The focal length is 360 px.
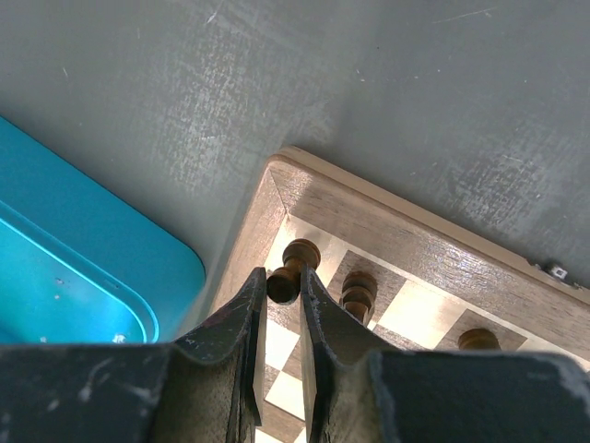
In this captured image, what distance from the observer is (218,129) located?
0.620 feet

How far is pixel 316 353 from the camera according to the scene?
6.9 centimetres

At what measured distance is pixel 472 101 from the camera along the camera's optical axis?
0.156 metres

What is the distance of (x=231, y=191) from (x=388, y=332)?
0.366 ft

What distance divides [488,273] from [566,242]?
46 millimetres

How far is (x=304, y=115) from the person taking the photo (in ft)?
0.576

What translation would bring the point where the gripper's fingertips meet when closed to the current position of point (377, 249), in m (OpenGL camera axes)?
(0.042, 0.009, -0.017)

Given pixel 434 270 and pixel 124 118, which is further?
pixel 124 118

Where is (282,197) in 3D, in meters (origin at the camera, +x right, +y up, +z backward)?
(-0.006, 0.013, -0.168)

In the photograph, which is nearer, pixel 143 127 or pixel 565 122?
pixel 565 122

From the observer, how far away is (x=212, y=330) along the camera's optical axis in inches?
3.27

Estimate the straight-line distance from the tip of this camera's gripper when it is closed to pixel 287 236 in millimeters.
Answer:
30

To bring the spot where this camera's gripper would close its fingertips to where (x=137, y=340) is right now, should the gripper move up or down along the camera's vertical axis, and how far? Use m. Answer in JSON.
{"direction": "down", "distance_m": 0.065}

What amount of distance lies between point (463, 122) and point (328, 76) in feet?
0.210

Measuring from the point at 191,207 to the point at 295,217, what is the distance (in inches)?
2.92

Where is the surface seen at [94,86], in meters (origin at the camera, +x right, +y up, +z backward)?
(-0.111, 0.076, -0.197)

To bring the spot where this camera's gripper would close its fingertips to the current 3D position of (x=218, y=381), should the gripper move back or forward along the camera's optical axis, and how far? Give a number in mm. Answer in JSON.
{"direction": "back", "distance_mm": 101}

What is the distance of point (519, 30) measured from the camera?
0.142 metres

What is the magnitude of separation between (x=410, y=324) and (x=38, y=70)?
0.804 feet

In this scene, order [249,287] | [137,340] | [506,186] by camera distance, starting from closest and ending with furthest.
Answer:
[249,287]
[506,186]
[137,340]

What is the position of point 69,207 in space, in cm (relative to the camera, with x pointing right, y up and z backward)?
(-12.3, 0.9, -19.6)

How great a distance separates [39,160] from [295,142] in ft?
0.503

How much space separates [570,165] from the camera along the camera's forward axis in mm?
156

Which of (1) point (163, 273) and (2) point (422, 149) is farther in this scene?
(1) point (163, 273)

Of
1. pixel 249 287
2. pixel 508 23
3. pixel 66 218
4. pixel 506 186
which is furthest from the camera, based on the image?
pixel 66 218

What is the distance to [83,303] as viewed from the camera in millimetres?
265

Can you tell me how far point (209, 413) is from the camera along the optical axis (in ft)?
0.165
